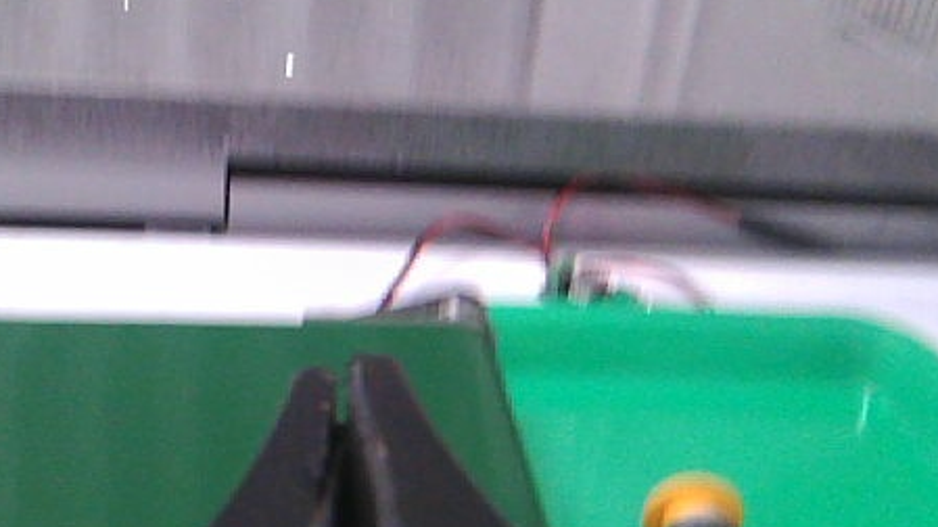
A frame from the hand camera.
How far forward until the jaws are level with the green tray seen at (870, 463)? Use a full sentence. Moving straight along its axis, the tool tip reaches the level of the green tray seen at (870, 463) after 0.294 m.
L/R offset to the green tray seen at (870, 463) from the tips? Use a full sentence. The TCP must translate sideways to align with the green tray seen at (870, 463), by 0.235 m right.
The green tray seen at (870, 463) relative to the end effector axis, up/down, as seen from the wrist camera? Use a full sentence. According to the wrist camera, the green tray seen at (870, 463) sits relative to the claw's center line at 0.220 m down.
